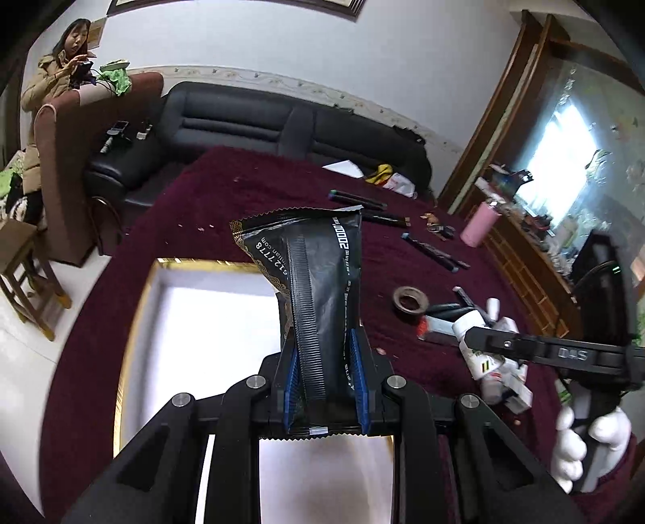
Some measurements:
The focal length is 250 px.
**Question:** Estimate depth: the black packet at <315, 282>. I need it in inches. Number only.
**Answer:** 4.5

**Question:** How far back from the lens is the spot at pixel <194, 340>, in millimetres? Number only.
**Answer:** 222

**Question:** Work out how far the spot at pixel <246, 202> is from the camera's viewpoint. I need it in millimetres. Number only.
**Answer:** 425

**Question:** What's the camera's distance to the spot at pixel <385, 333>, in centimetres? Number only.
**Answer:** 32.2

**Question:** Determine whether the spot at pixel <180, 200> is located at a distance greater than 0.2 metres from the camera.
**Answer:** yes

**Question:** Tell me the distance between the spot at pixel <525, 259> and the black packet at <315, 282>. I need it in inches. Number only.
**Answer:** 49.6

